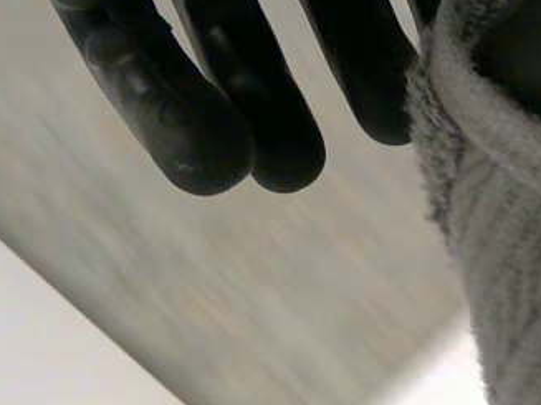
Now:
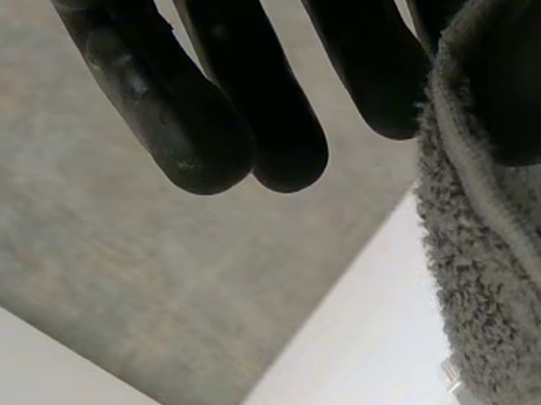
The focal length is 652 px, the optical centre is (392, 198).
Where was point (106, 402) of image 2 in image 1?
out of view
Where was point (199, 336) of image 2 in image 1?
[279, 383]
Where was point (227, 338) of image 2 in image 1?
[306, 389]
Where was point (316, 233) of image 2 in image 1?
[408, 297]
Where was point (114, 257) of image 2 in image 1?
[208, 294]
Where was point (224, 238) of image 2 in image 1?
[314, 290]
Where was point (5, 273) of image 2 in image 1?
[108, 297]
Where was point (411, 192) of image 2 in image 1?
hidden
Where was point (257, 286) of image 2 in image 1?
[341, 342]
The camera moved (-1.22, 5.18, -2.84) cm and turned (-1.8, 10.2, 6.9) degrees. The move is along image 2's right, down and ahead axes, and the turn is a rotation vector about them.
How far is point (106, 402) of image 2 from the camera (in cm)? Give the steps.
In image 1: out of view, so can't triangulate
Depth by eye ~ 64.9 cm
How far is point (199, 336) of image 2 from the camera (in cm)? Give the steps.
In image 1: (279, 383)
Lens distortion: small
Corrected for the turn = (279, 383) rotated by (1.8, -10.2, -6.9) degrees = (179, 389)
Disparity in y = 389 - 336 = 53 px
Pixels from centre = 389 - 198 = 191 px
Depth = (focal length * move down - pixels from centre * move ahead) / disparity = (652 * 5.18 - 191 * (-2.84)) / 53 = (3377.36 - (-542.44)) / 53 = 3919.8 / 53 = 74.0 cm
